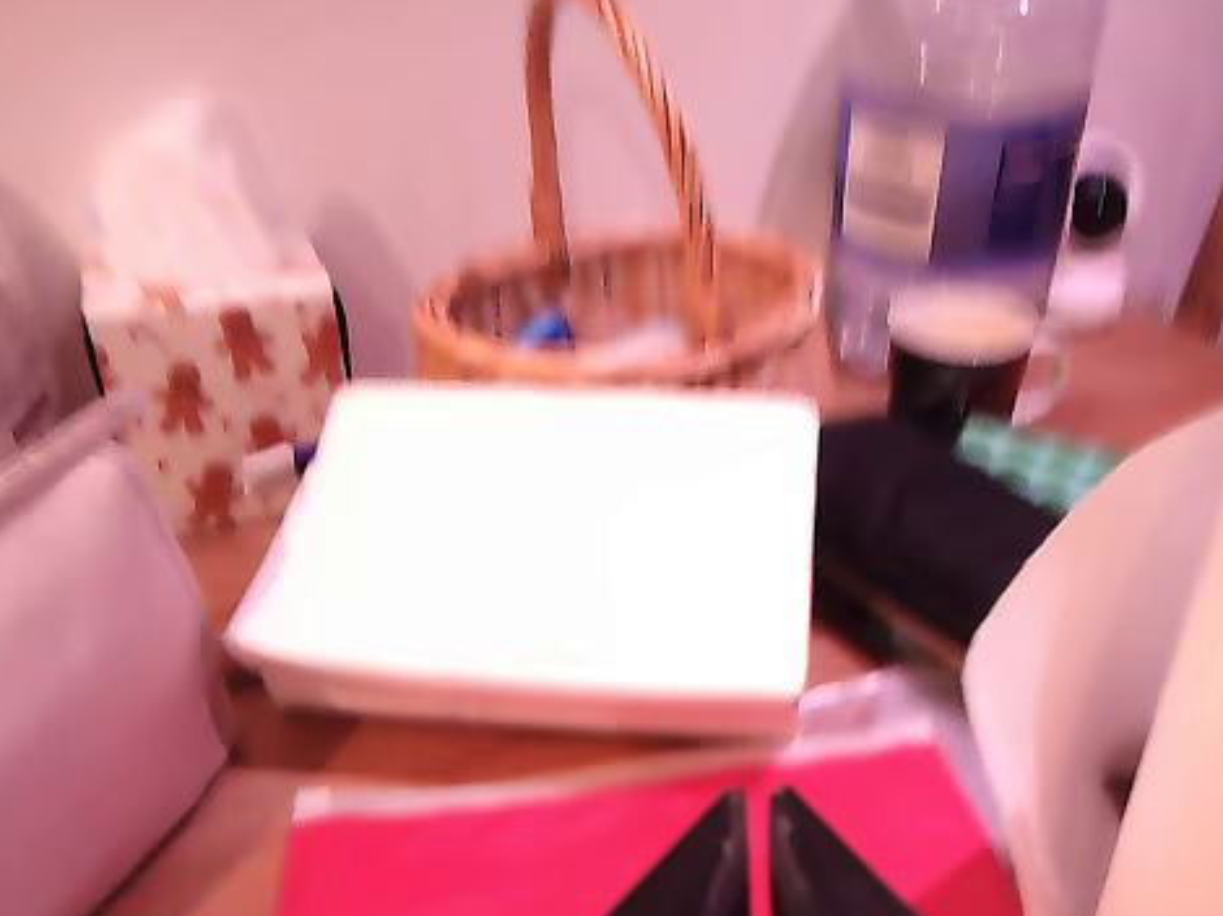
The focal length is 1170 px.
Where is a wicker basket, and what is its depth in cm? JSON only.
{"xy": [742, 295], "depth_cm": 66.5}
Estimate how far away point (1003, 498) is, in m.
0.535
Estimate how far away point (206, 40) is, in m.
0.589
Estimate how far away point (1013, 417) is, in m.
0.706
